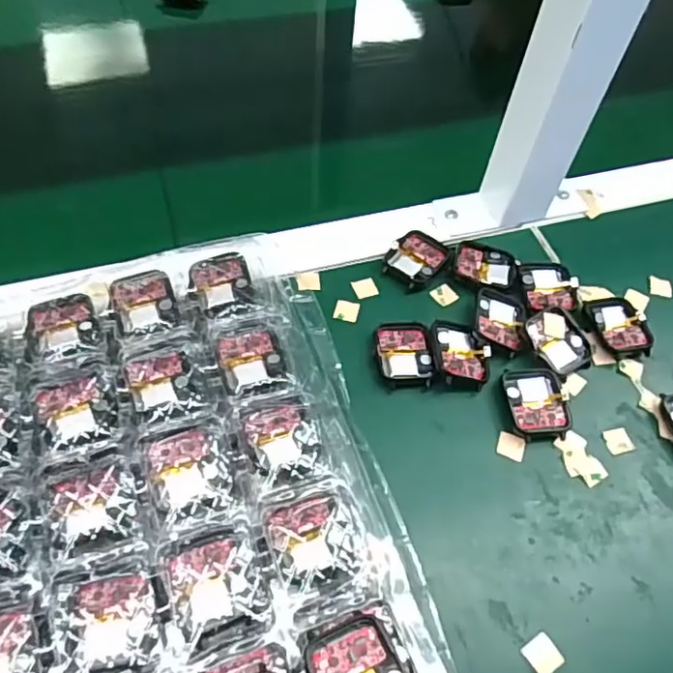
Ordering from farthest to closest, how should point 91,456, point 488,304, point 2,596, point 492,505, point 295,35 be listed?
point 295,35
point 488,304
point 492,505
point 91,456
point 2,596

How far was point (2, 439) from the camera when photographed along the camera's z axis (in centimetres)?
29.7

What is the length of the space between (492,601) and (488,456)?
7.8 centimetres

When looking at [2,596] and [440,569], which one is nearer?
[2,596]

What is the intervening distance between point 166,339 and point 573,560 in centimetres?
25.8

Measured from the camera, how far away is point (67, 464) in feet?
0.95

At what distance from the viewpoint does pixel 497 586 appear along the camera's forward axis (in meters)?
0.30

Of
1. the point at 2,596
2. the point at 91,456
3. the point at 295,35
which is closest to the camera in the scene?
the point at 2,596

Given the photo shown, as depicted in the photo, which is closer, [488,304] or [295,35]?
[488,304]

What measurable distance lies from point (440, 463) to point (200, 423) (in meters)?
0.14

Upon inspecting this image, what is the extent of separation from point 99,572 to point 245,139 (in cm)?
61.4

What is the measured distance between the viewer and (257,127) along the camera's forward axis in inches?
29.93

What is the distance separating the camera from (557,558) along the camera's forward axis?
31.2 cm

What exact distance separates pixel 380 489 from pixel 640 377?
201 millimetres

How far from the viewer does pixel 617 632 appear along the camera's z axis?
293 millimetres

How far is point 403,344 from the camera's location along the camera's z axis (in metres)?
0.37

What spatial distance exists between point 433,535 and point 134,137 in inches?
22.38

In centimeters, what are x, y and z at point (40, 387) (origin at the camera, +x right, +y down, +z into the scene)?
(-16.1, 2.8, 31.3)

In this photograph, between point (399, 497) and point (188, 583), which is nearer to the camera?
point (188, 583)

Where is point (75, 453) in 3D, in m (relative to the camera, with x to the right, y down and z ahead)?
(-0.133, 0.060, 0.294)

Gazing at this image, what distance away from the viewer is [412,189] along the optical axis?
0.77 metres

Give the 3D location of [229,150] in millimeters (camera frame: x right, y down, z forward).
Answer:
(-138, -240, 746)

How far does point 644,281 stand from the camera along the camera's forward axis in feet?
1.38
